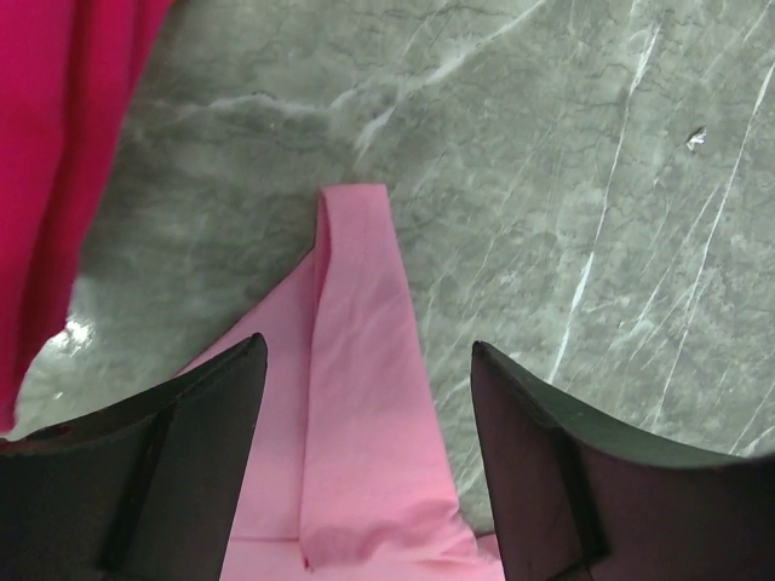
Operator: Tell me which way, left or right, the TCP should go for the pink cloth at (348, 499). Answer in a sentence.
Robot: The side of the gripper that the pink cloth at (348, 499) is on is the left.
Operator: Camera distance of the pink cloth at (348, 499), in millimeters? Answer in a sentence.
Robot: The pink cloth at (348, 499) appears at a camera distance of 231 mm.
